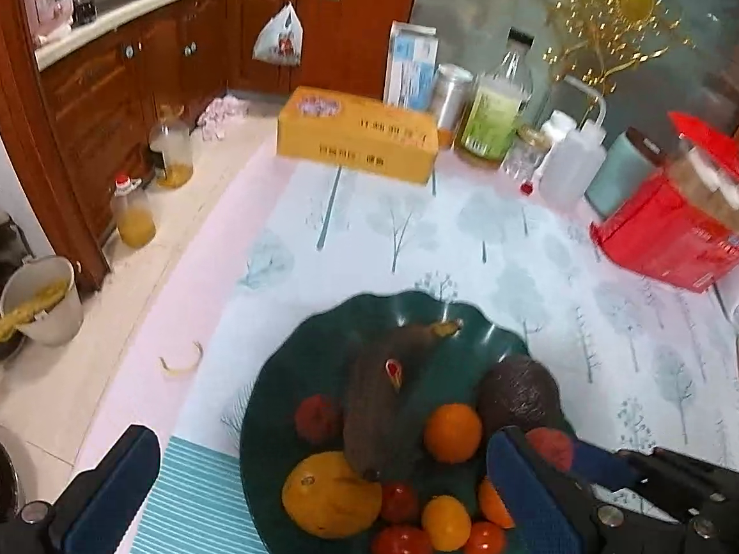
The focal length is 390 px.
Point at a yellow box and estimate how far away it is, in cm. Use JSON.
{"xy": [355, 136], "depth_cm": 39.2}
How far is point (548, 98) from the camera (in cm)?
45.0
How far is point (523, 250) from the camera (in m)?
0.38
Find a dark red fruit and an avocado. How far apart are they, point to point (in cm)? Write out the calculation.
Dark red fruit: pixel (316, 418), depth ≈ 23.5 cm
Avocado: pixel (518, 393), depth ≈ 22.6 cm
Offset in the image plane ≈ 13.0 cm
Depth offset = 23.5 - 22.6 = 0.9 cm
Distance = √(offset in the image plane² + depth offset²) = √(13.0² + 0.9²) = 13.0 cm
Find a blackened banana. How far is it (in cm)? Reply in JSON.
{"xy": [382, 390], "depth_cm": 22.0}
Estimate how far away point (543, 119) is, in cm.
45.0
